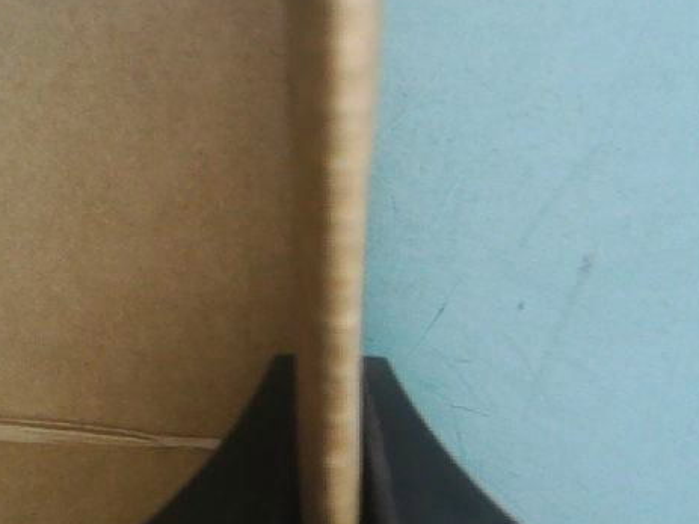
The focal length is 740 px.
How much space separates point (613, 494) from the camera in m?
0.355

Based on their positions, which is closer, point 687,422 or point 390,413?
point 390,413

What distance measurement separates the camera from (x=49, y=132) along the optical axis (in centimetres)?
18.1

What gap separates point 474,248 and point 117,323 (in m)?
0.208

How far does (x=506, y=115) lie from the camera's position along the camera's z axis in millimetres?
369

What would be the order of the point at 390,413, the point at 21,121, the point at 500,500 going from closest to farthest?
the point at 390,413, the point at 21,121, the point at 500,500

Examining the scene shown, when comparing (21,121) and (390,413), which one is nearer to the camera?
(390,413)

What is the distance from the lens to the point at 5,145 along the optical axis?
183mm

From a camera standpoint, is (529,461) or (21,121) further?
(529,461)

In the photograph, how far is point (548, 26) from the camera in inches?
14.67

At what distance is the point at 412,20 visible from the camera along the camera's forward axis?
0.371 metres

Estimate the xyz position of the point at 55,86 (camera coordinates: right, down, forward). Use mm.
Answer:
(-71, -42, 177)

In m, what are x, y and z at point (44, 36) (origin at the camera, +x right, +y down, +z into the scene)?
(-0.073, -0.054, 0.173)

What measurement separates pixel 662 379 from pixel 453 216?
12.2cm

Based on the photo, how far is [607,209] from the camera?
367 millimetres

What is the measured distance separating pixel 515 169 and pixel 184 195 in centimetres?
22.3

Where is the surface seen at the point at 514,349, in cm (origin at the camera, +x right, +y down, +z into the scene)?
(7.8, 4.1, 36.0)

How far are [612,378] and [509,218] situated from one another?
0.088 m

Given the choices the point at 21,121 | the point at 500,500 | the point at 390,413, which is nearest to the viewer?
the point at 390,413

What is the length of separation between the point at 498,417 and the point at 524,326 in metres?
0.044

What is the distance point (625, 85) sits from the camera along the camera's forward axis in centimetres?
37.1

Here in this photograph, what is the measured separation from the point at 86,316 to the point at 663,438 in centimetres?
27.6

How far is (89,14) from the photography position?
17.1 centimetres
